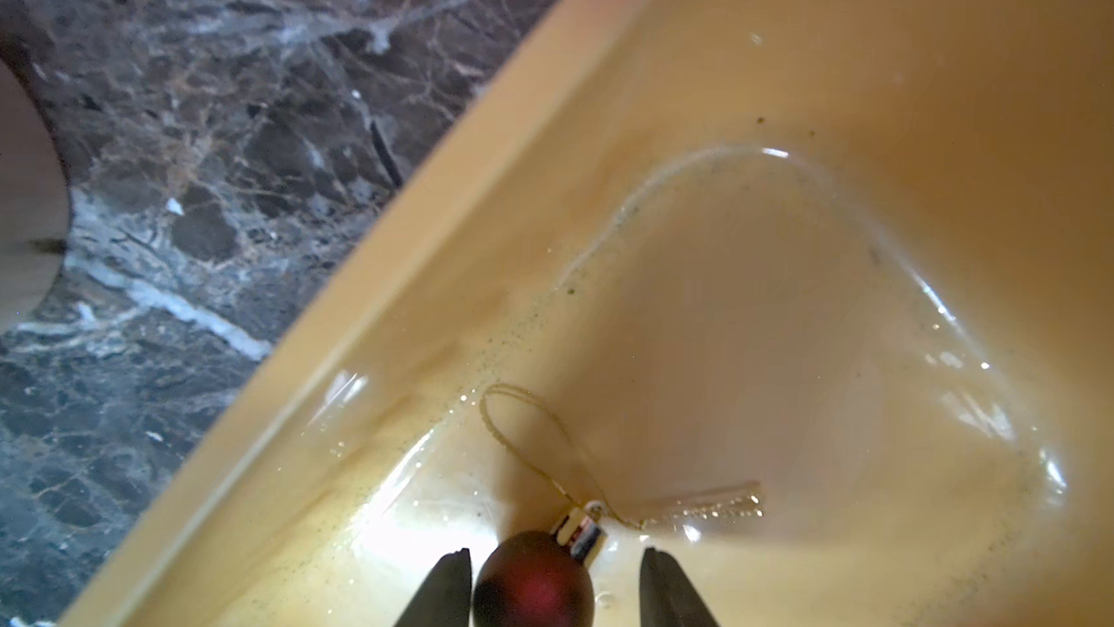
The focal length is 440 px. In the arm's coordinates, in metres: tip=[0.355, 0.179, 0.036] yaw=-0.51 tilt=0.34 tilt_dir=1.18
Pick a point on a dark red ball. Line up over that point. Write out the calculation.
Dark red ball: at (534, 586)
Where the gripper would land: (555, 577)
Error right in the picture ≈ -0.005 m
Error up in the picture ≈ -0.001 m
Picture right, in the arm's axes = (cos(yaw), sin(yaw)) = (cos(-0.51), sin(-0.51)) = (0.873, -0.488)
Picture up, in the arm's axes = (-sin(yaw), cos(yaw)) = (0.488, 0.873)
Move = error right × picture right + error up × picture up = -0.005 × (0.873, -0.488) + (-0.001) × (0.488, 0.873) = (-0.005, 0.002) m
Goal = tip + move = (0.355, 0.179) + (-0.005, 0.002) = (0.350, 0.181) m
Distance to move = √((-0.005)² + 0.002²) = 0.005 m
Already lined up (within 0.02 m)? 0.005 < 0.02, so yes
